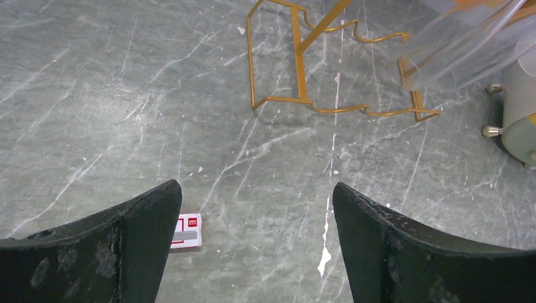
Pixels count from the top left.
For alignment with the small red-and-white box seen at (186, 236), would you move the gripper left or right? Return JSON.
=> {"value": "left"}
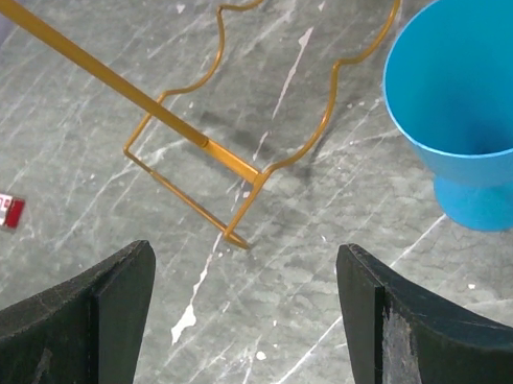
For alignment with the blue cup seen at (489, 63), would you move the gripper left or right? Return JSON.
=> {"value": "right"}
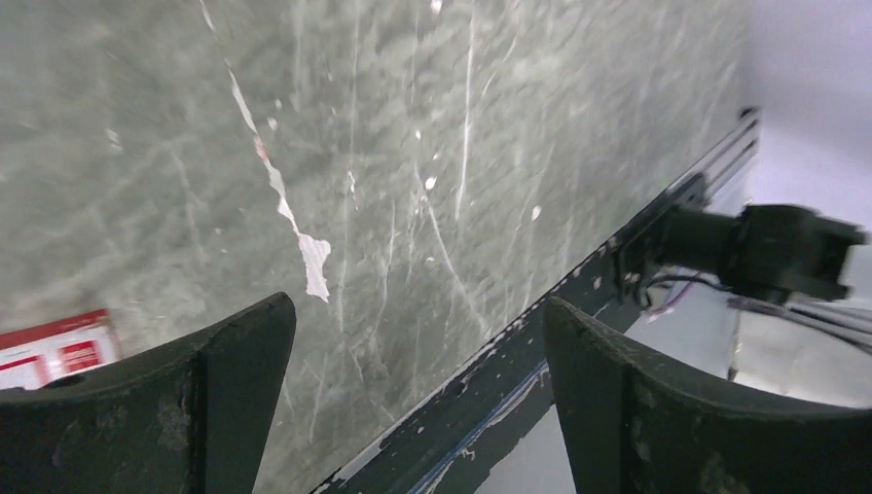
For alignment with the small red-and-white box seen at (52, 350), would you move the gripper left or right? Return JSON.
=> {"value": "left"}
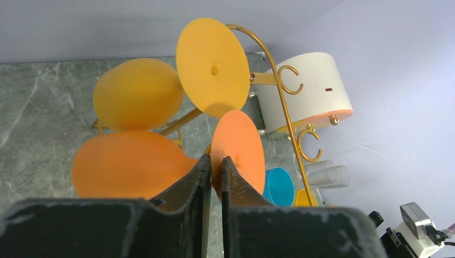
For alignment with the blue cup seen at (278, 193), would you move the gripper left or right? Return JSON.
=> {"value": "right"}
